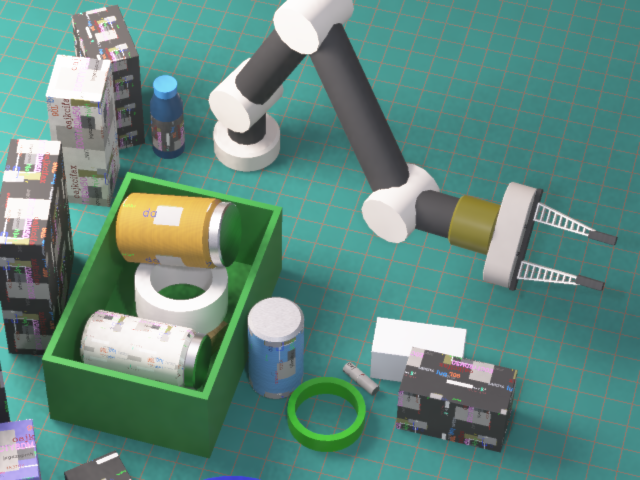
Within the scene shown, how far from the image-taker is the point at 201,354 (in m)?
2.499

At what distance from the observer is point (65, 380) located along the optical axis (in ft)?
8.101

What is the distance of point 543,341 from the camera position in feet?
8.622

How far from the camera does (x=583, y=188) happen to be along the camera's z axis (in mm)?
2789

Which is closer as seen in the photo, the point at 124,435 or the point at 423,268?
the point at 124,435

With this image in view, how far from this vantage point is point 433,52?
2.943 meters

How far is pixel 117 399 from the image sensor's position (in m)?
2.469

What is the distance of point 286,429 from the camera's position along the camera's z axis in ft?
8.327

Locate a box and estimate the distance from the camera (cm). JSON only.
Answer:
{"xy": [456, 399], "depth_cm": 247.2}

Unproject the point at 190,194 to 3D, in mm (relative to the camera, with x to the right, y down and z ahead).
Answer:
(-160, -56, 2619)

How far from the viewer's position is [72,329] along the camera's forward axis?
2.518 m

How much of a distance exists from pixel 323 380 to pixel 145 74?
582mm

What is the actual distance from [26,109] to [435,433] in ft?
2.454

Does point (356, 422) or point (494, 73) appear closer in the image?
point (356, 422)

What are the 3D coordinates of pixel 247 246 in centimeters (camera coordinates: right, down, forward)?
(-9.1, 0.8, 266.6)

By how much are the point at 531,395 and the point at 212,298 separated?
0.404 m

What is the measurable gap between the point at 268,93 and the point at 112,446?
496 millimetres

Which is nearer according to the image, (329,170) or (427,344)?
(427,344)
